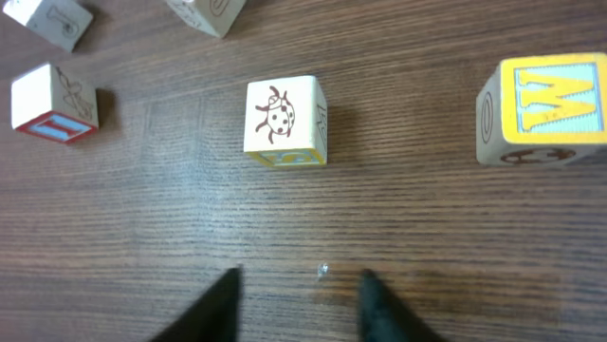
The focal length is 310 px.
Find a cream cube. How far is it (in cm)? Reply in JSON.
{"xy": [287, 113], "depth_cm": 12.3}
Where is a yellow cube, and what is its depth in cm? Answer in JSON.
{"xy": [542, 96], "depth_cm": 9.7}
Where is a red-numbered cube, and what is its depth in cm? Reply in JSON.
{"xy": [53, 99], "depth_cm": 16.7}
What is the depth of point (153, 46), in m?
0.19
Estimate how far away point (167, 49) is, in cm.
18.9
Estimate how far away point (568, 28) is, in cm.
12.8
